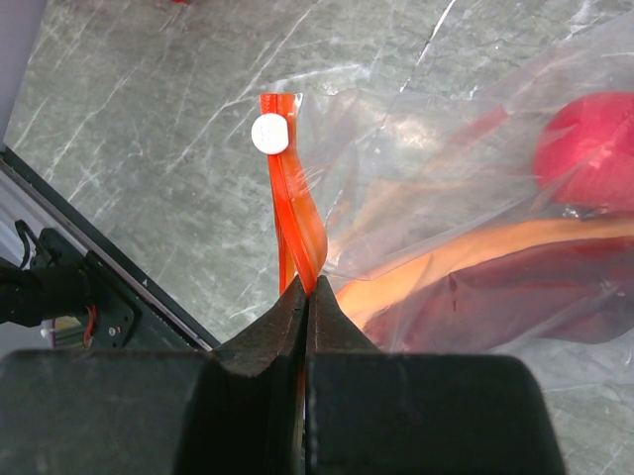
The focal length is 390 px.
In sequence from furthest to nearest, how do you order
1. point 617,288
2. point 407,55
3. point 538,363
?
point 407,55, point 538,363, point 617,288

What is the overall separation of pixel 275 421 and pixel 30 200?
2.083ft

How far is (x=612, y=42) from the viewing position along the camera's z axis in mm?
271

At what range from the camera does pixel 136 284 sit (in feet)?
1.530

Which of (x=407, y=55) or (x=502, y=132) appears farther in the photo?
(x=407, y=55)

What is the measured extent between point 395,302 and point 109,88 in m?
0.428

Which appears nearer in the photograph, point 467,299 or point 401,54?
point 467,299

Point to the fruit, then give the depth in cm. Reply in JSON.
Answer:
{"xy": [589, 148], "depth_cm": 26.8}

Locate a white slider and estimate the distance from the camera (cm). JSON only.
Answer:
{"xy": [267, 134], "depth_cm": 14.4}

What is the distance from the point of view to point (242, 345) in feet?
0.264

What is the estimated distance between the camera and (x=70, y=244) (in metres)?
0.504

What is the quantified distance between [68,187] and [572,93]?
0.570 metres

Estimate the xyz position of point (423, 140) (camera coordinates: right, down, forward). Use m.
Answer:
(0.083, -0.080, 0.325)

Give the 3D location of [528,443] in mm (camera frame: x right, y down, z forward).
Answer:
(15, 16, 29)

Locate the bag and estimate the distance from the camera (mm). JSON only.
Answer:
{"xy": [446, 139], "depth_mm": 318}

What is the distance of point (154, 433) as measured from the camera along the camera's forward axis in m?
0.030

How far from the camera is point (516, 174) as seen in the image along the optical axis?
297mm

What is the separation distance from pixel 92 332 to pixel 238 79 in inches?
14.02

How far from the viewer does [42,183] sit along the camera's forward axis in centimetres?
53.3

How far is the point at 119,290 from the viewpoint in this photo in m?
0.470
